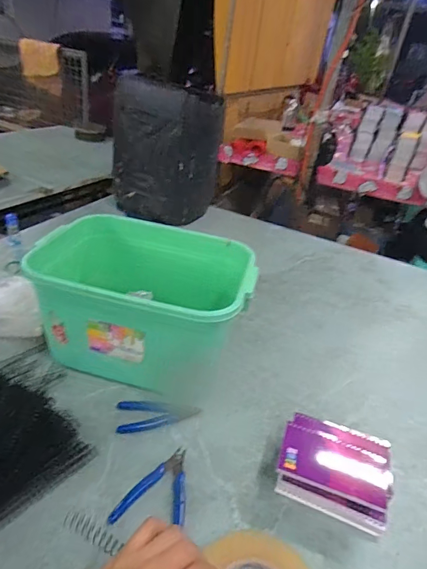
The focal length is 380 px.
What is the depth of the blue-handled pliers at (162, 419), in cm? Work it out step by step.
Edges: (117, 409), (199, 409)
Real size across the view ~ 12.5 cm
Apparent size = 199 - 117 = 82 px
Depth = focal length * real size / apparent size = 380 * 12.5 / 82 = 57.9 cm
